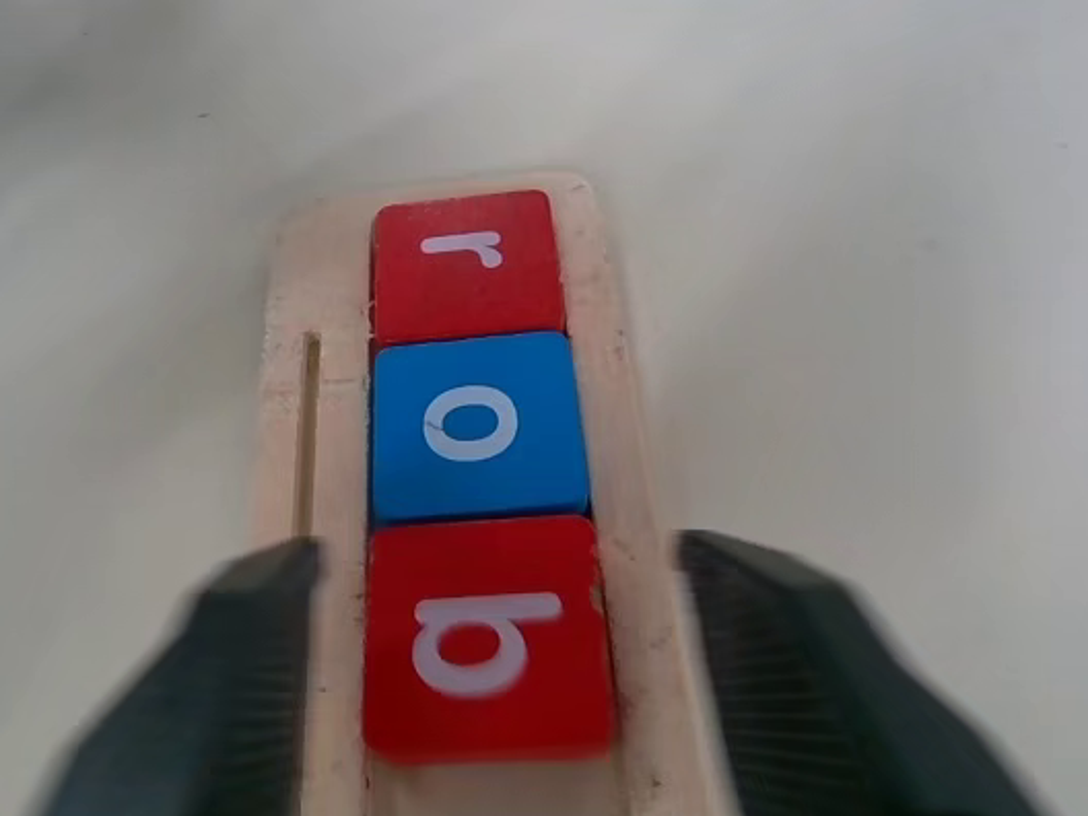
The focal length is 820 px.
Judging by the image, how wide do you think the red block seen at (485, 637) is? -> The physical width of the red block seen at (485, 637) comes out to 1.2 inches.
